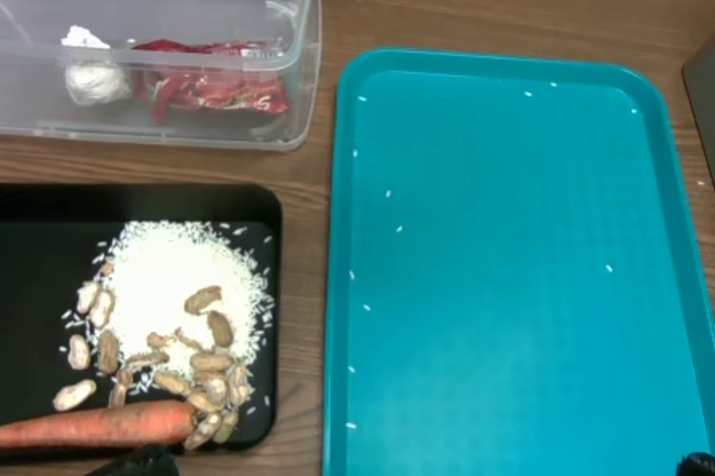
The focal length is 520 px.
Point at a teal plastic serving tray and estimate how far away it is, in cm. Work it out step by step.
Location: (528, 390)
Edge pixels: (327, 303), (707, 303)
Span in the image = 707 - 327 = 380 px
Real span ≈ 30.2 cm
Distance = focal length × real span / span in the image = 520 × 30.2 / 380 = 41.3 cm
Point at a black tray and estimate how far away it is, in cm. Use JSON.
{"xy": [7, 236], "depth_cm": 37.4}
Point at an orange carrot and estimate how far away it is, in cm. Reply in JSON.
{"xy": [154, 422], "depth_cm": 32.2}
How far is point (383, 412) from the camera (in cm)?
36.9
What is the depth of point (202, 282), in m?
0.379
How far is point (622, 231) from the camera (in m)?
0.445
